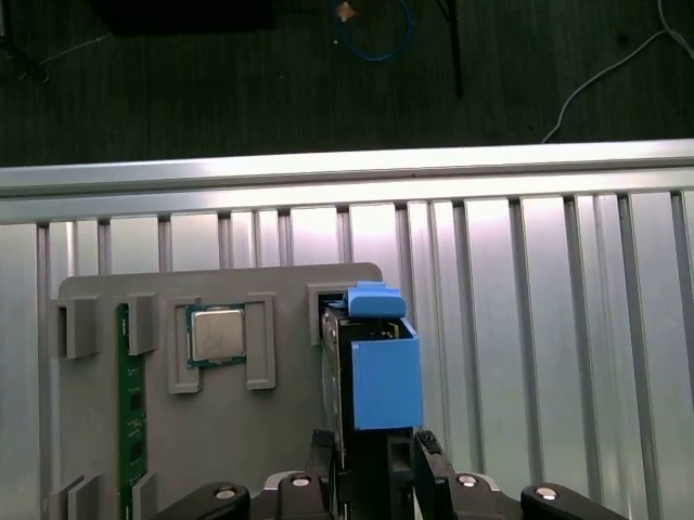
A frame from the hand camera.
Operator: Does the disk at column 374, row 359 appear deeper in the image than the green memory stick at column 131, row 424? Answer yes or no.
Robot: No
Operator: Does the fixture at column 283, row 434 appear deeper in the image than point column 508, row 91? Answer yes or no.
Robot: No
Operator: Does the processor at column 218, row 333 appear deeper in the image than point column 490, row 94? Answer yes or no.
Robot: No
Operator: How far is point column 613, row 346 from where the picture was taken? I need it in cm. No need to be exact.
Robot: 29 cm
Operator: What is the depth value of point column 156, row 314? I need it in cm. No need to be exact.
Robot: 26 cm
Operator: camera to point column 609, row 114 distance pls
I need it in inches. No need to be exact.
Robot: 46 in
